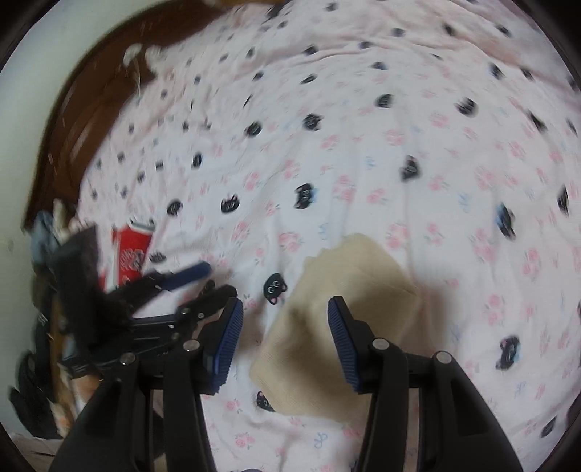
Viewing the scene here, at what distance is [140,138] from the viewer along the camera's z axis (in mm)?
622

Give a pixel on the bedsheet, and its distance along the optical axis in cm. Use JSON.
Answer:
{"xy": [363, 127], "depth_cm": 25.1}

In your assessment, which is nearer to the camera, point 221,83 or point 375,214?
point 375,214

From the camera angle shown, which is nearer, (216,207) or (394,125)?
(394,125)

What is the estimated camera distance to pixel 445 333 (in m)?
0.146

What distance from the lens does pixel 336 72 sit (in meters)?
0.317

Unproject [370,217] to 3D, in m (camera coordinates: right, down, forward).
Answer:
(0.090, -0.029, 0.220)

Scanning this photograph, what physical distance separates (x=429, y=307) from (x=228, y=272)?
9.05 inches

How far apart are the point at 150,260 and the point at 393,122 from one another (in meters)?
0.442

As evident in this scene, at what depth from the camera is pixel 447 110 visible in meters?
0.193

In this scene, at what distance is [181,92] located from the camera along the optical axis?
612 millimetres

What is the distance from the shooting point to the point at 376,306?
5.87 inches

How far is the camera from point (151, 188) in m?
0.460

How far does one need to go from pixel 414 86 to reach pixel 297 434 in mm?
469

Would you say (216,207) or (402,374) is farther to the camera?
(216,207)

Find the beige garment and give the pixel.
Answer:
(356, 291)

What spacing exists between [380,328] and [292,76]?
481mm

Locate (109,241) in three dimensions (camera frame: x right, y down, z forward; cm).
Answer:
(-47.6, -1.2, 47.9)

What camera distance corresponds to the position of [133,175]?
55.3 cm
